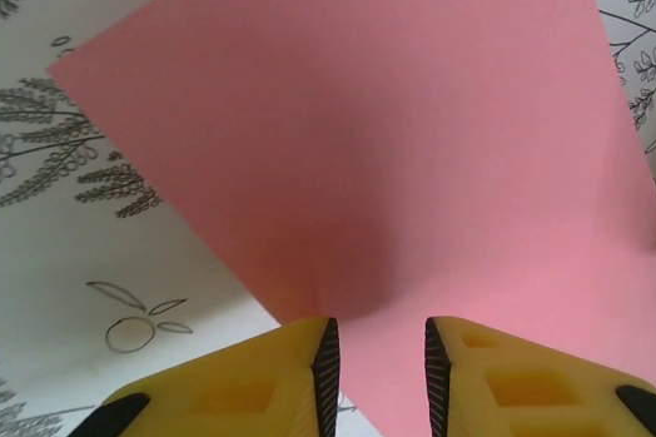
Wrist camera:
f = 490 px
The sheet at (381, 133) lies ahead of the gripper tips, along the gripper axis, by 2 centimeters.
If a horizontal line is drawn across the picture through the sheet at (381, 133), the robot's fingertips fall below it.
